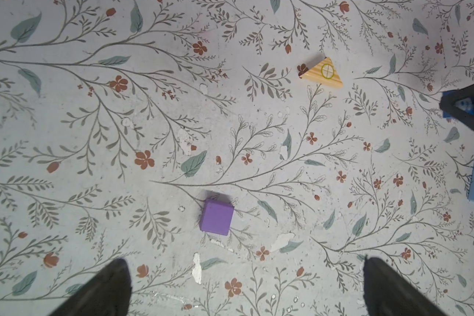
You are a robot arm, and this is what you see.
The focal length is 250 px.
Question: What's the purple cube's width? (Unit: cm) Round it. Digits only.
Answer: 3

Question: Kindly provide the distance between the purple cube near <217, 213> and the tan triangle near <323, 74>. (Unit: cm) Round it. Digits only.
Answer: 20

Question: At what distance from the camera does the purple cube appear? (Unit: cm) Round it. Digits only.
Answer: 26

